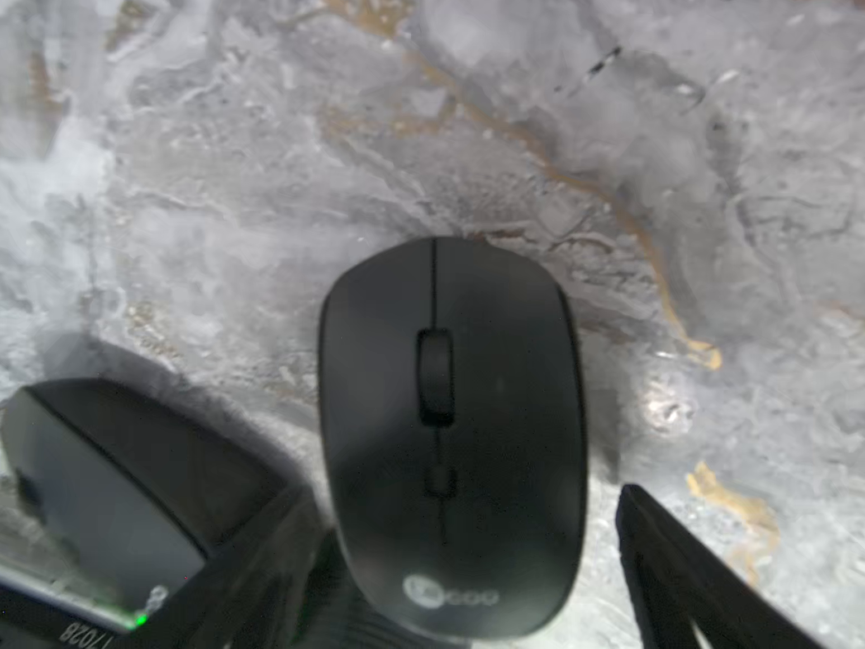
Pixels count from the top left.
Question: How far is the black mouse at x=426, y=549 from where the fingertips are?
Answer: 2.3 cm

